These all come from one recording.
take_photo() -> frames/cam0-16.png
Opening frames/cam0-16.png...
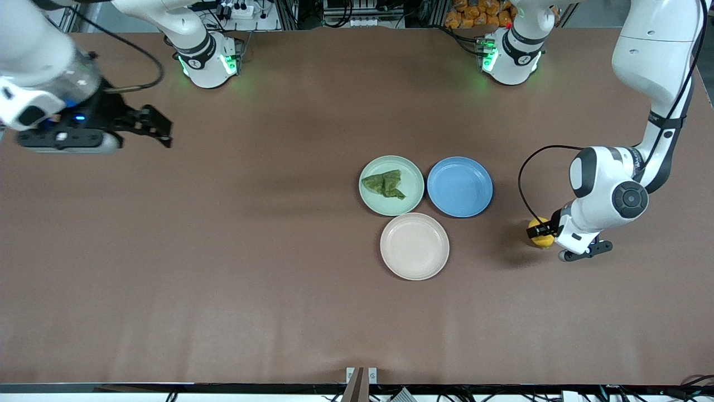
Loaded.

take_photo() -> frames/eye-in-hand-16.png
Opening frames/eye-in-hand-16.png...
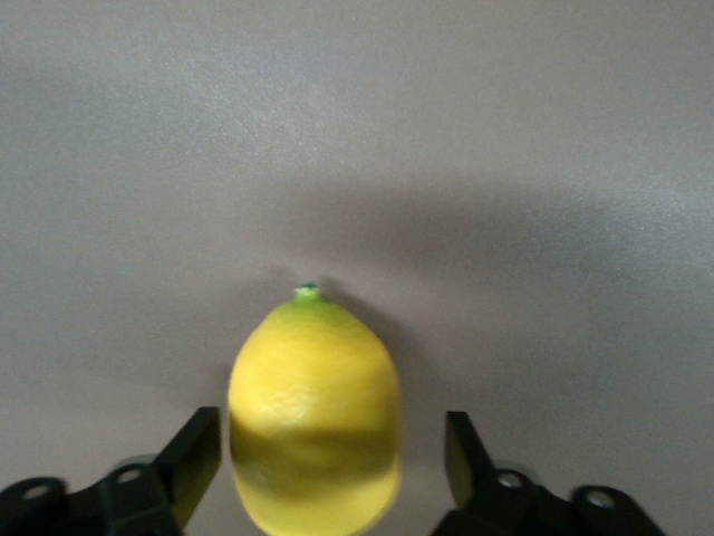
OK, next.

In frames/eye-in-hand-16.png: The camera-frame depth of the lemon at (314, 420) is 5 inches.
